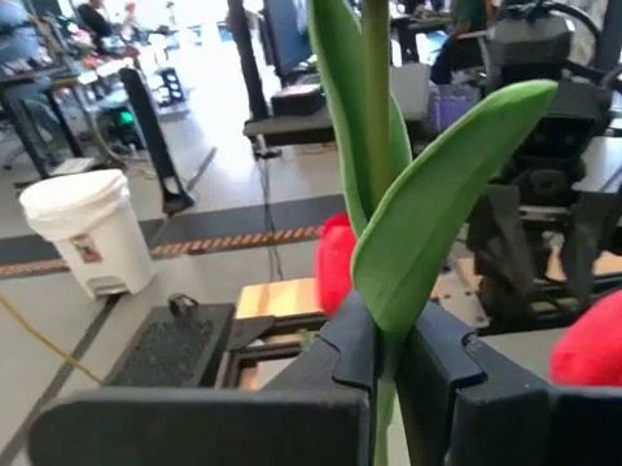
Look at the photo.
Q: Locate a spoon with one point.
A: not in view
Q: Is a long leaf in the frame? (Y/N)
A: Y
